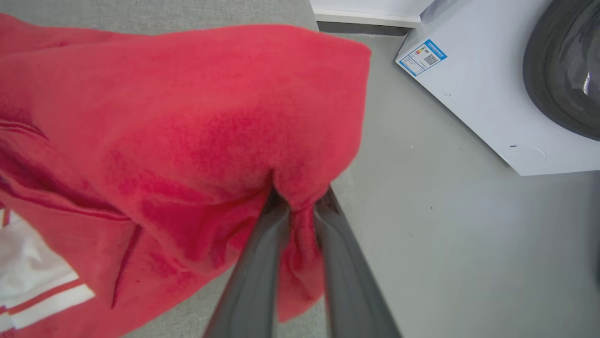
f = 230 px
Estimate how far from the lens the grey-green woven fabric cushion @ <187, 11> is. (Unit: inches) 6.6
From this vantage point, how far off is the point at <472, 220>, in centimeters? 57.7
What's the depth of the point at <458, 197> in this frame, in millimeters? 577
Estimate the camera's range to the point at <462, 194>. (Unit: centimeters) 58.2
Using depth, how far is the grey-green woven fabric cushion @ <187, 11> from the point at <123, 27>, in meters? 0.045
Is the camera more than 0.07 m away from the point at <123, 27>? Yep.
